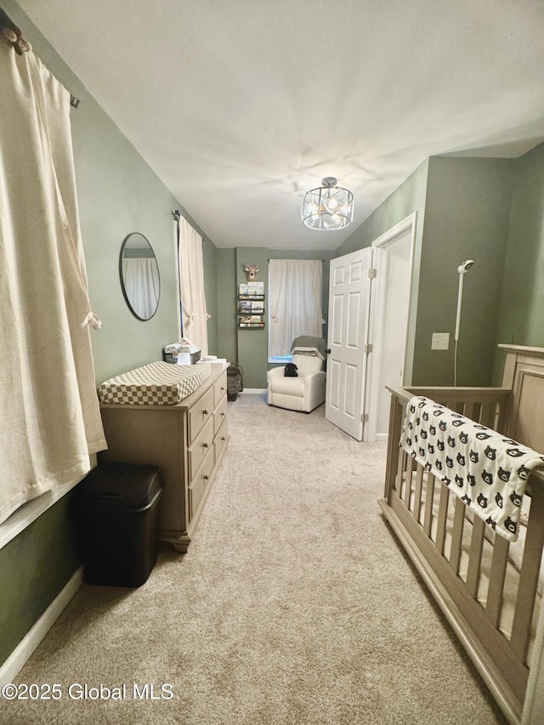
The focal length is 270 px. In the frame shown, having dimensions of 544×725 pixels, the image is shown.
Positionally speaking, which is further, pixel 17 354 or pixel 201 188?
pixel 201 188

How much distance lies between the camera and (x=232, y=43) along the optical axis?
110cm

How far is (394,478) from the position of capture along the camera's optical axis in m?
1.73

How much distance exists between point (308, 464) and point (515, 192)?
8.33 feet

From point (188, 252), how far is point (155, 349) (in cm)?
115

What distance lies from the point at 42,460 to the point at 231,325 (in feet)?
12.1

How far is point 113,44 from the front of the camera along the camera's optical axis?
1.12 m

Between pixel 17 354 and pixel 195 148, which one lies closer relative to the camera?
pixel 17 354

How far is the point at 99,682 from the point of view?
943 mm

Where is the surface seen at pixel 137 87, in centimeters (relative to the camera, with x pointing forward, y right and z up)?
(133, -66, 134)

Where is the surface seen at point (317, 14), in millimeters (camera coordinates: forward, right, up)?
(995, 167, 1280)

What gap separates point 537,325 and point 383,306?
4.06ft

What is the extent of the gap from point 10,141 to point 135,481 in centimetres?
137

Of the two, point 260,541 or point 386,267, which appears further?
point 386,267

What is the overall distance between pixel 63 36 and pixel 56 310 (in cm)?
113

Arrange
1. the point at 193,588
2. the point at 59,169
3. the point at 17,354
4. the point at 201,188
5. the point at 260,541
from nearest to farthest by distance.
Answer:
the point at 17,354 → the point at 59,169 → the point at 193,588 → the point at 260,541 → the point at 201,188

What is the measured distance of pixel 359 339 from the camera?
288 centimetres

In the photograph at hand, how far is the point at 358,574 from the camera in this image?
1361 mm

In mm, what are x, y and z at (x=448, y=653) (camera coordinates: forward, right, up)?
(1035, 674, -1111)

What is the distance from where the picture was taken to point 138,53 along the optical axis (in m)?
1.16

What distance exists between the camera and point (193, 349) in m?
2.41

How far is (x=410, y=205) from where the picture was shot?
2.11 meters

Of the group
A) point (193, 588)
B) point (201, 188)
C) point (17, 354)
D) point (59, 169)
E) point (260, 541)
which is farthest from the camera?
point (201, 188)
